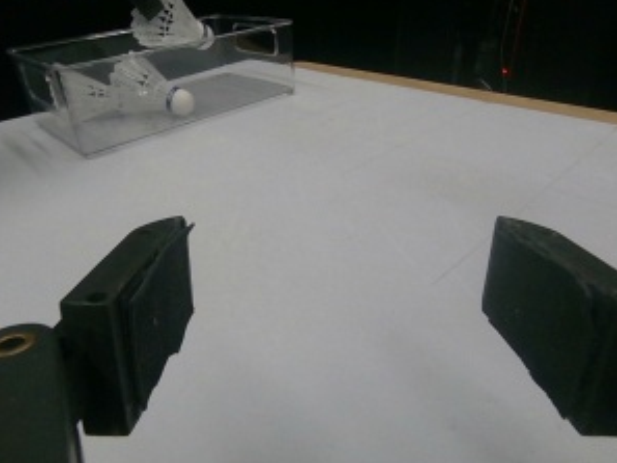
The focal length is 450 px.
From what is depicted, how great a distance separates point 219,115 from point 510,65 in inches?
63.12

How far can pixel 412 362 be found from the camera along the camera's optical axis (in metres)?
0.183

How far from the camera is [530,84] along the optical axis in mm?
1673

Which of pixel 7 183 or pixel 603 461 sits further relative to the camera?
pixel 7 183

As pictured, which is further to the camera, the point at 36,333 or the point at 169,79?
the point at 169,79

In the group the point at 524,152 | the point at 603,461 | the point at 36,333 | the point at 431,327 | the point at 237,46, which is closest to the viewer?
the point at 36,333

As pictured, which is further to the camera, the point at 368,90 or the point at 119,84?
the point at 368,90

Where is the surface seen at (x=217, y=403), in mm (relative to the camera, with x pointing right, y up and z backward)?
(-35, -66, -172)

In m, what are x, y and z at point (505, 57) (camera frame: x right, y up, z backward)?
(0.753, 0.666, -1.731)

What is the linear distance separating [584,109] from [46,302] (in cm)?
50.1

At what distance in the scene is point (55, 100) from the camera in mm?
388

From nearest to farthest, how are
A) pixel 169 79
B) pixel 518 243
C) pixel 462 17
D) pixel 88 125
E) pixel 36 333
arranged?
pixel 36 333 < pixel 518 243 < pixel 88 125 < pixel 169 79 < pixel 462 17

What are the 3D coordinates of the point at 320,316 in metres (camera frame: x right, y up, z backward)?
(0.006, -0.040, -0.209)

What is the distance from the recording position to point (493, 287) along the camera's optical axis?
0.322ft

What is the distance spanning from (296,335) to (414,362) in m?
0.052

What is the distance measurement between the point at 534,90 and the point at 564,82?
0.118 meters

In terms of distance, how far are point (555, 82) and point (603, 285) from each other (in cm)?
180.2

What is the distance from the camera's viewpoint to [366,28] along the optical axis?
4.177ft

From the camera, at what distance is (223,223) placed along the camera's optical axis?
0.937 ft

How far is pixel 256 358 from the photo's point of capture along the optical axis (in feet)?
0.623

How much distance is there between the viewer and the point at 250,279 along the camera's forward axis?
235 mm

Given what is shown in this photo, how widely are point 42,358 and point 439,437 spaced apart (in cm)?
13.6

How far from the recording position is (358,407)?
0.167m
